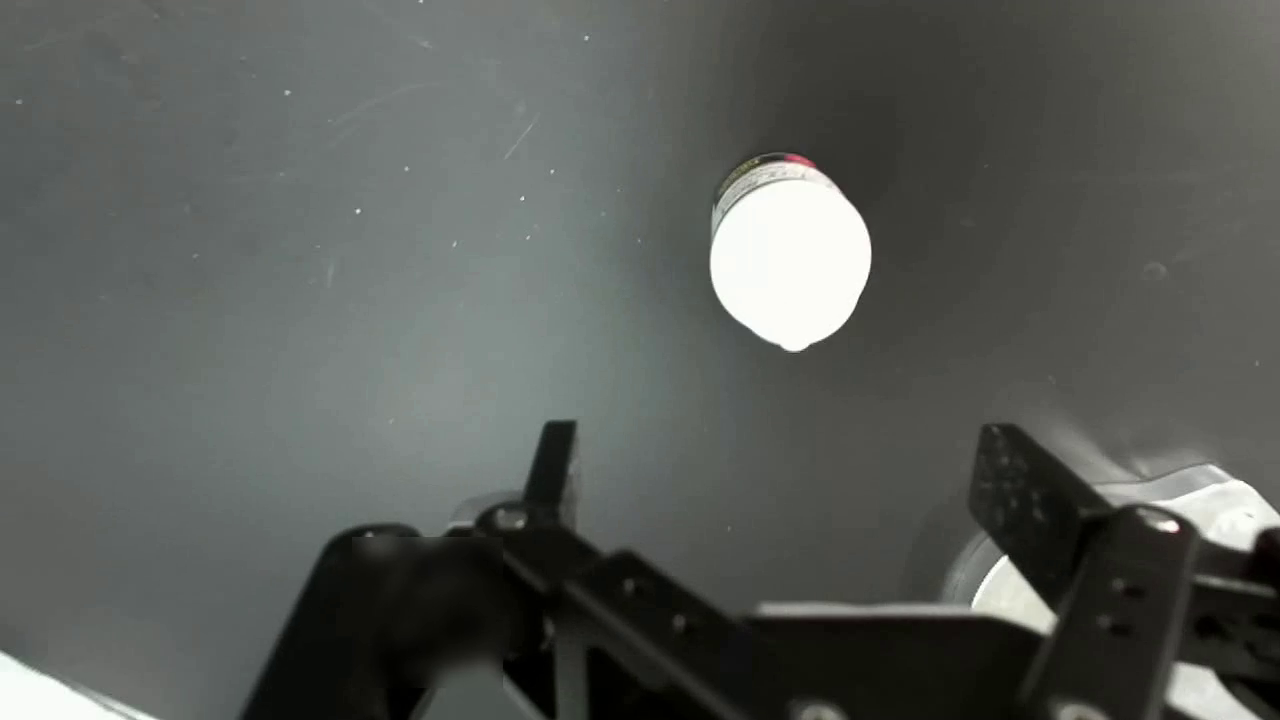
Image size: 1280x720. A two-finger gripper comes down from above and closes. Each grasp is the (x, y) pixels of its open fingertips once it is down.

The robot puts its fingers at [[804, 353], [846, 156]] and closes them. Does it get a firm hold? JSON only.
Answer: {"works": true}

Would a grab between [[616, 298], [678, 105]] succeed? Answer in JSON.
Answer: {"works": false, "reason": "misses"}

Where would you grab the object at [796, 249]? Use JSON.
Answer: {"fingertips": [[699, 312], [864, 177]]}

